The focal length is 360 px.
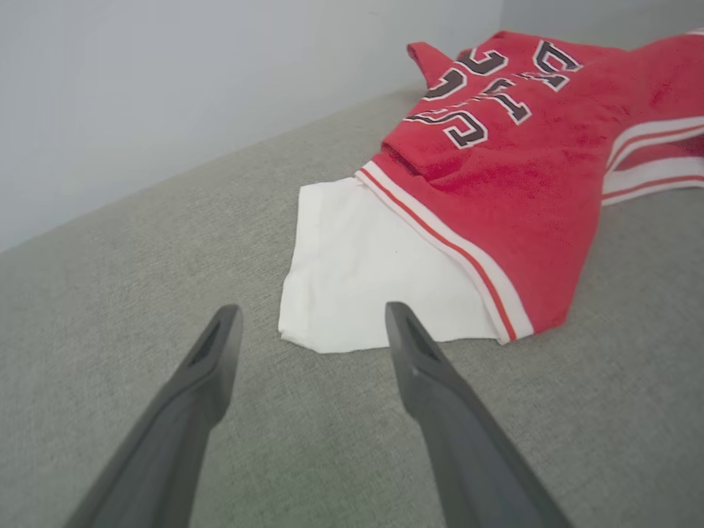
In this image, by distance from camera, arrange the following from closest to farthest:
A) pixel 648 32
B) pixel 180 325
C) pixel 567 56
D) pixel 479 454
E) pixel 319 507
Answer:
1. pixel 479 454
2. pixel 319 507
3. pixel 180 325
4. pixel 567 56
5. pixel 648 32

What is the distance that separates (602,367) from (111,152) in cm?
56.6

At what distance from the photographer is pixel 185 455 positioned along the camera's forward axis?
0.065 meters

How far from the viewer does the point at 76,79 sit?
0.386 meters

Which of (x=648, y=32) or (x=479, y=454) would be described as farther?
(x=648, y=32)

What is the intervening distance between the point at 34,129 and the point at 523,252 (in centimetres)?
54.2

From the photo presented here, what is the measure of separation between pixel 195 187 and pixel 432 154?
0.712ft

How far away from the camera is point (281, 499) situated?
0.167 metres

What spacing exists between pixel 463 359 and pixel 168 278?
0.205m

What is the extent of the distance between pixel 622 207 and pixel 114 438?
346 mm

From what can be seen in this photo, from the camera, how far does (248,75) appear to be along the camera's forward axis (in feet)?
1.603

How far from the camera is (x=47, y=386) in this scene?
210 mm

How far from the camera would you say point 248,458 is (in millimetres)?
178

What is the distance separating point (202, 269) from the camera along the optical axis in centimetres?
25.4

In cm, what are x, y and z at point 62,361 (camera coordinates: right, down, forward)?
(-19.1, 6.5, 22.0)

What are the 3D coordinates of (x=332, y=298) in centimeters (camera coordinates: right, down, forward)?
(-1.3, 2.1, 22.5)

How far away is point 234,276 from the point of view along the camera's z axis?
0.246 metres

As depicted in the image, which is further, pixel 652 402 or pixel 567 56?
pixel 567 56

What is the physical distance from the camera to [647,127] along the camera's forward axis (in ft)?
0.832

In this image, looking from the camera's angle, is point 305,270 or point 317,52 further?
point 317,52

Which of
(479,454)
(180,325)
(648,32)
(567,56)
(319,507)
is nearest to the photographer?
(479,454)

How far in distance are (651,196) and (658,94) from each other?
7.5cm

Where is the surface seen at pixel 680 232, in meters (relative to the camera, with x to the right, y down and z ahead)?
(0.209, -0.020, 0.241)
